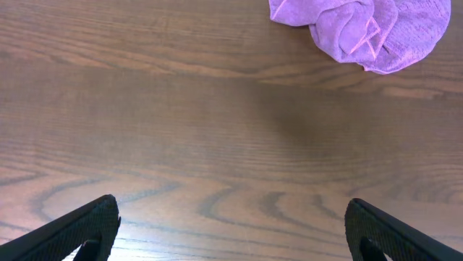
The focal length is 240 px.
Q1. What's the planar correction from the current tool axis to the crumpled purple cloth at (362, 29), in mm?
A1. right: 223 mm; up: 62 mm

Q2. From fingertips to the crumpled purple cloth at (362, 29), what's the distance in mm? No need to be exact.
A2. 426 mm

